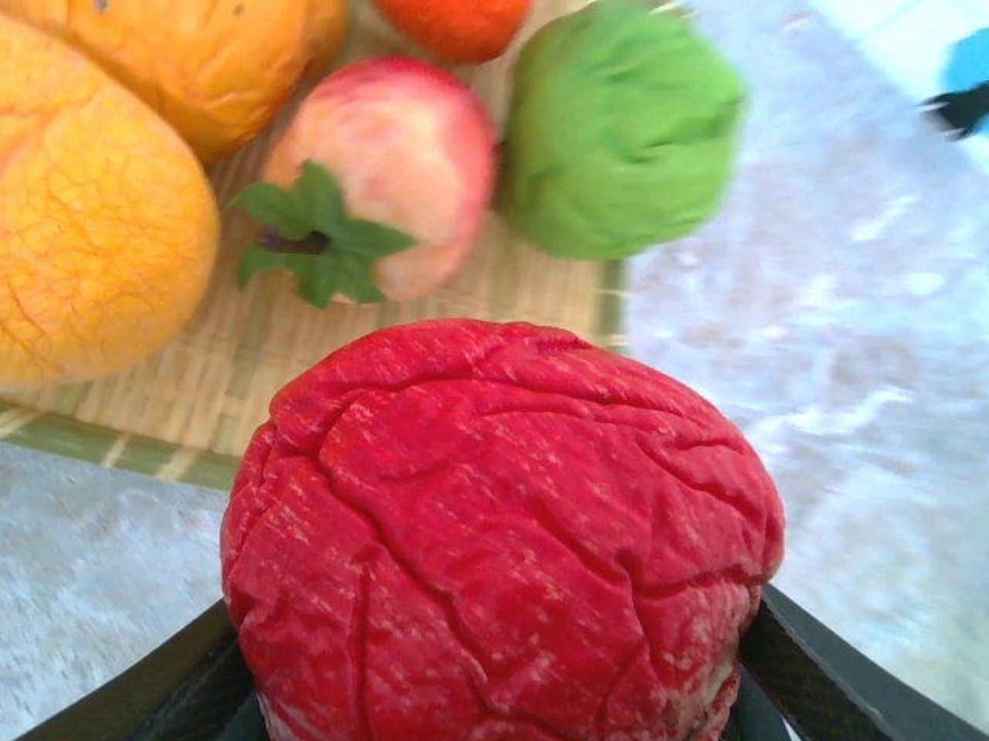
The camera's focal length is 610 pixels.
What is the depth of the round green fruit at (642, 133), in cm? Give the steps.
True size ≈ 6.1 cm
Endpoints: (508, 116), (735, 146)
Size in pixels = √((735 - 508)² + (146 - 116)²) = 229 px
Distance from the camera = focal length · true size / size in pixels = 610 · 6.1 / 229 = 16.2 cm
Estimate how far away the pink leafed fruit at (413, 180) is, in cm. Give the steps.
True size ≈ 4.7 cm
Endpoints: (316, 86), (475, 239)
Size in pixels = √((475 - 316)² + (239 - 86)²) = 221 px
Distance from the camera = focal length · true size / size in pixels = 610 · 4.7 / 221 = 13.0 cm
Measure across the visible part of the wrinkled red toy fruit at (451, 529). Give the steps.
True size ≈ 6.8 cm
Endpoints: (223, 529), (782, 529)
Size in pixels = 782 - 223 = 559 px
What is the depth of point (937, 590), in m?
0.27
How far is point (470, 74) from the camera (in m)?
0.21
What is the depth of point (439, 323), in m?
0.08
